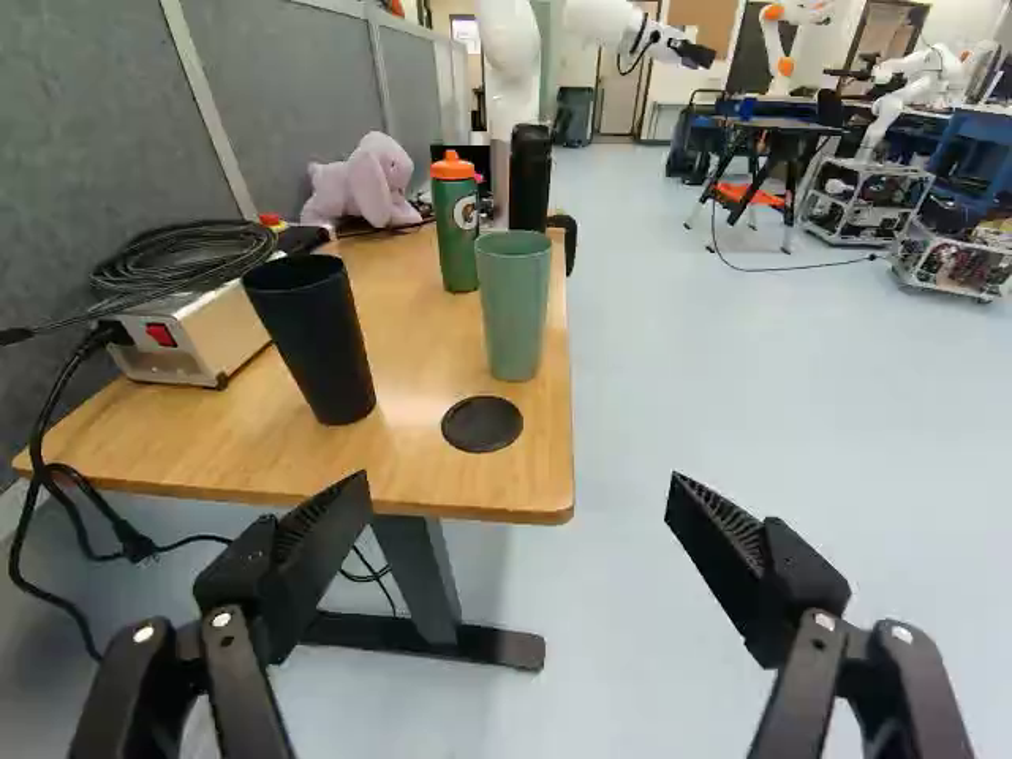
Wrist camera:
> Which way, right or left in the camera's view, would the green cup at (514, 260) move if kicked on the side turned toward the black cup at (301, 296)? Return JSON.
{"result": "right"}
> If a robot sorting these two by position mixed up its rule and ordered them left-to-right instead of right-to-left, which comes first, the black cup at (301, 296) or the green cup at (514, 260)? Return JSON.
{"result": "the black cup"}
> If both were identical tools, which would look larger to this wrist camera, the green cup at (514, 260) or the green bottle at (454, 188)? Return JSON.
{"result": "the green cup"}
